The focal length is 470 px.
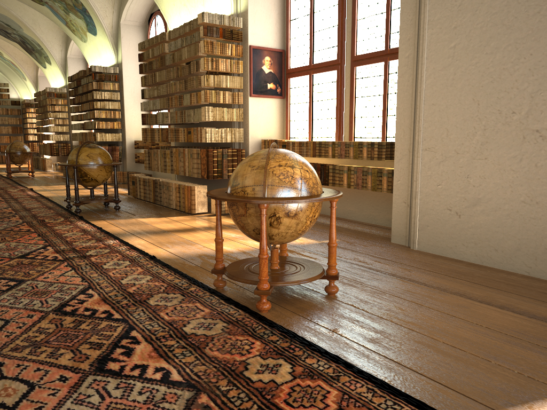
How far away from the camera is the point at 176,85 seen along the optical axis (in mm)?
10122

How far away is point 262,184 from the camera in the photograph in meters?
4.06

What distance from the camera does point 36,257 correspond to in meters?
5.86

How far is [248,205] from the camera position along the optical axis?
4.11 m

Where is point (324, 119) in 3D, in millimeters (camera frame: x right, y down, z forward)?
(981, -1821, 9112)

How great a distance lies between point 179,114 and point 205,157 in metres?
1.68

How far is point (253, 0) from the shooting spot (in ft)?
30.8

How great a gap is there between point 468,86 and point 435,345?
3.43 m

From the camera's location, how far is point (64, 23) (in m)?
17.6

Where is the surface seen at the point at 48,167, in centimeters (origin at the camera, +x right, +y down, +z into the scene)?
(-1047, -217, 2208)

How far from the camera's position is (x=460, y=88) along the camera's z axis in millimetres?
5632

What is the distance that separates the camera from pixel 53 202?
36.0 ft

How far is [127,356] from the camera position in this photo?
125 inches

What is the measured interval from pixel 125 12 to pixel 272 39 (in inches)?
307

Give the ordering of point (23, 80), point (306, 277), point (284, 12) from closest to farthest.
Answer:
point (306, 277) < point (284, 12) < point (23, 80)

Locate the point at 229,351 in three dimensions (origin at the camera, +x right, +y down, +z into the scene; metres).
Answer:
(-0.30, 0.94, 3.27)

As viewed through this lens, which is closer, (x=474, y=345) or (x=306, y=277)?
(x=474, y=345)

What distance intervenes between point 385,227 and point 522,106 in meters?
3.36

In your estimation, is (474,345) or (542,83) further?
(542,83)

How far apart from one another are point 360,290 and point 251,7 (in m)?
6.86

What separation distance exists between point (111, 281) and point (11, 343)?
1.50 meters

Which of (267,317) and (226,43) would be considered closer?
(267,317)

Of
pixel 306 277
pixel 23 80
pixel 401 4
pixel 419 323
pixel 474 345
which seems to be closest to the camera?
pixel 474 345
